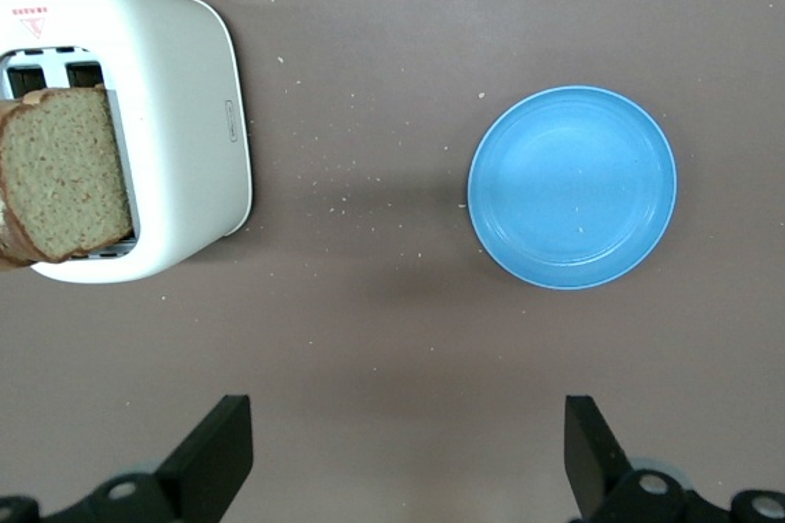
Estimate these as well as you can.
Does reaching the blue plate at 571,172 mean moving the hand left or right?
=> To line up with the blue plate at 571,172, the gripper must shift right.
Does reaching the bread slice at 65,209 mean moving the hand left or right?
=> To line up with the bread slice at 65,209, the gripper must shift left.
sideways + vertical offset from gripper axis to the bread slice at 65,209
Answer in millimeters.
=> To center the bread slice at 65,209 on the tool axis, the gripper moves 234 millimeters to the left and 44 millimeters up.
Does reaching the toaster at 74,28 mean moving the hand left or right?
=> To line up with the toaster at 74,28, the gripper must shift left.
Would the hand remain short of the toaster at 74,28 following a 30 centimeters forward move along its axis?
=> no
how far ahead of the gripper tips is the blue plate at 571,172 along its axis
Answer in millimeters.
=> To be level with the blue plate at 571,172, the gripper must still advance 364 millimeters.
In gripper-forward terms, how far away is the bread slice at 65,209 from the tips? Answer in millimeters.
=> Measured along the approach axis, the fingertips are short of the bread slice at 65,209 by 179 millimeters.
